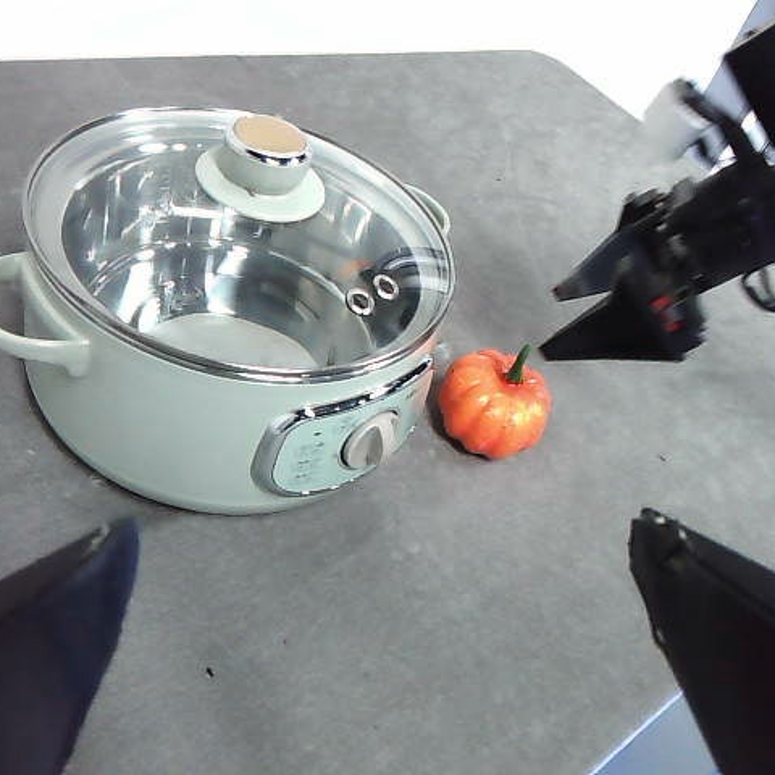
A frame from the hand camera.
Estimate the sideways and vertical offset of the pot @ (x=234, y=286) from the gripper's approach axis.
11.1 cm to the left and 4.5 cm down.

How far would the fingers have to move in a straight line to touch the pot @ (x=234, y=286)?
42.4 cm.

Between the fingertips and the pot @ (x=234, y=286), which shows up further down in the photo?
The fingertips.

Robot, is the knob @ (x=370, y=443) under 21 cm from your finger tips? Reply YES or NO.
NO.

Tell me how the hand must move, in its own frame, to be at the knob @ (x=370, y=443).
1.0 cm to the left, 9.9 cm down and 25.4 cm forward.

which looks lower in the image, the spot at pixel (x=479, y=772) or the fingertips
The spot at pixel (x=479, y=772).

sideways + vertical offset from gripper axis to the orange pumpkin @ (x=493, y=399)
7.4 cm to the right and 11.6 cm down.

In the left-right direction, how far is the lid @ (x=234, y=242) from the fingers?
10.4 cm to the left.

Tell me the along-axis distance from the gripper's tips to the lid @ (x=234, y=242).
38.8 cm.

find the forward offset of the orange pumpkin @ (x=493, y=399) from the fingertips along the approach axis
36.6 cm.

